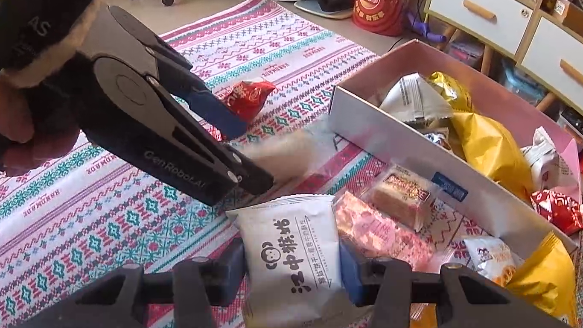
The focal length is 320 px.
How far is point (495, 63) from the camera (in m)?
0.978
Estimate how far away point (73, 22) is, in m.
0.084
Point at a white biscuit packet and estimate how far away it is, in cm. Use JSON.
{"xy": [294, 258], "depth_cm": 13.2}
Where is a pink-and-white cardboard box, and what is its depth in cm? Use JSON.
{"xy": [384, 135], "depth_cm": 25.5}
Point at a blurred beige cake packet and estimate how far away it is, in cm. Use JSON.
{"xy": [281, 153], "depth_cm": 23.7}
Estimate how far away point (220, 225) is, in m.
0.219
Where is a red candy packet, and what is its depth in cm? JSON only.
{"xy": [249, 94], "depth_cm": 27.3}
